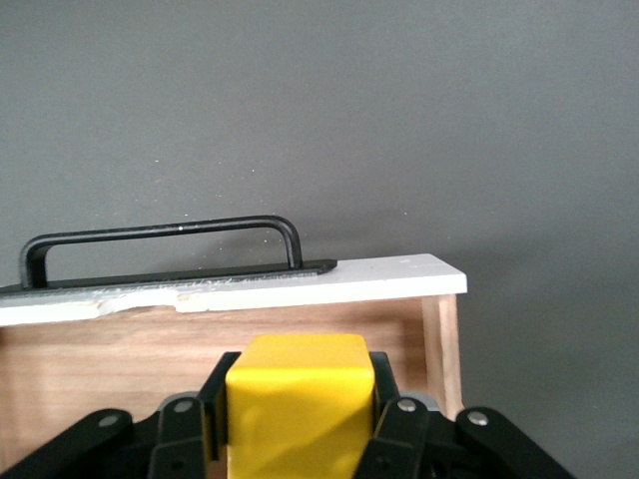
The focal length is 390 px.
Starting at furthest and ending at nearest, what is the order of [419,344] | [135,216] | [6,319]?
[135,216]
[419,344]
[6,319]

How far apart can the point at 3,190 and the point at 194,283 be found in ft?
1.007

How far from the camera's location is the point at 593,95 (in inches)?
13.70

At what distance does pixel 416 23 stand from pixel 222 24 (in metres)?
0.178

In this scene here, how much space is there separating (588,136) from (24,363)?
492 mm

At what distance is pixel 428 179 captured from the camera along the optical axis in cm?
36.1

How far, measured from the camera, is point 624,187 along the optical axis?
0.355 m

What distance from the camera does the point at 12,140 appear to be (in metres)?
0.369

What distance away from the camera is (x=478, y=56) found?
348 mm

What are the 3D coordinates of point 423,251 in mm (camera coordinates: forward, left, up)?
(368, -97, -10)

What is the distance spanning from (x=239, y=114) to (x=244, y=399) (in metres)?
0.295

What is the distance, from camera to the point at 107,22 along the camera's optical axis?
355mm

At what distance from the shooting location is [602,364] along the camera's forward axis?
0.372 m

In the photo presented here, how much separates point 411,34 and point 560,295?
0.926ft

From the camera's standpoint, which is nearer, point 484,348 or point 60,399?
point 60,399

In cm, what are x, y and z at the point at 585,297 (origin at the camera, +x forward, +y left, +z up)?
(36.6, -25.2, -5.4)

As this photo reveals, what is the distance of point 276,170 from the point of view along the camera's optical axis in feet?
1.196

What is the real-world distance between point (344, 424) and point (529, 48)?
1.208 feet

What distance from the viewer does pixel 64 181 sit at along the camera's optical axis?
37.1cm

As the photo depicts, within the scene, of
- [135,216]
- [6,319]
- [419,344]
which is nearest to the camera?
[6,319]

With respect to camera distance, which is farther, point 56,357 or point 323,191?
point 323,191

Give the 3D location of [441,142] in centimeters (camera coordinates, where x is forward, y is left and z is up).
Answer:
(35.7, -11.1, 9.2)
